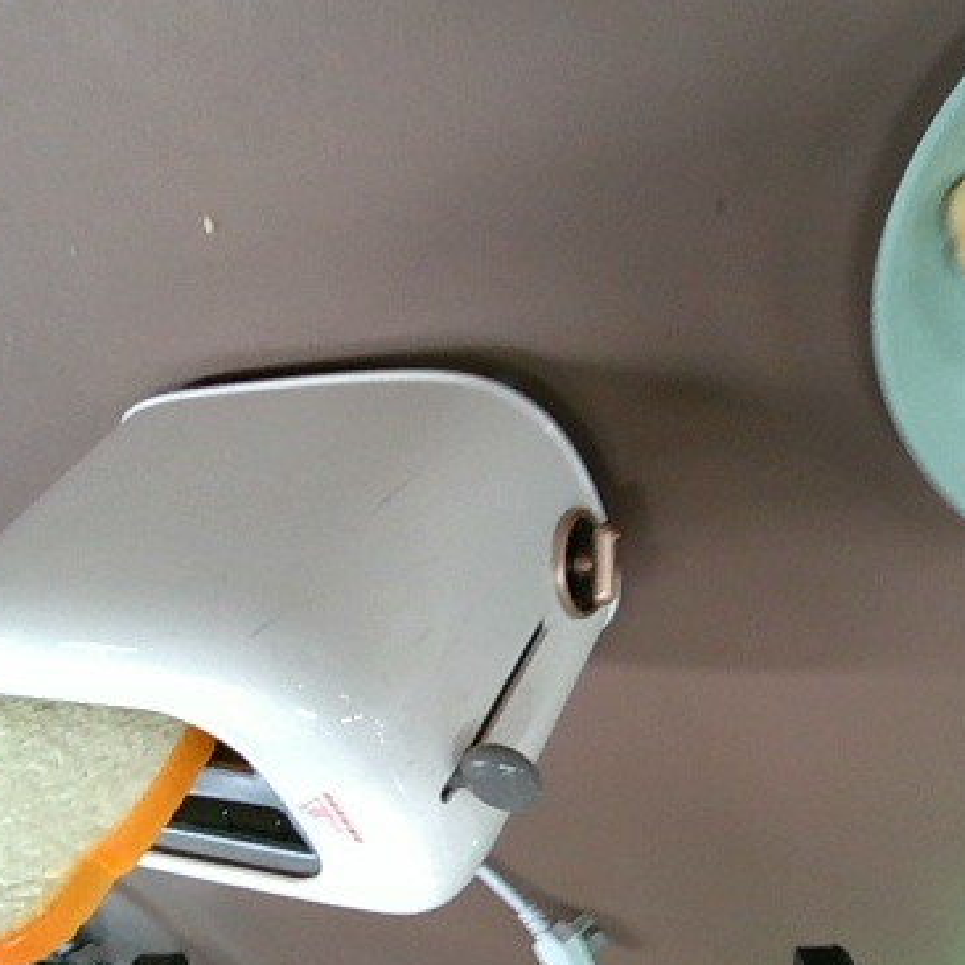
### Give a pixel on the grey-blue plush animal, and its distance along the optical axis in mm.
I can't spot any grey-blue plush animal.

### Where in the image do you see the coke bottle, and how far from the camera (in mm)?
I'd need a view that shows the coke bottle, and this one doesn't.

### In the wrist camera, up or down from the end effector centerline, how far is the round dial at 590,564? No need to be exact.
36 millimetres up

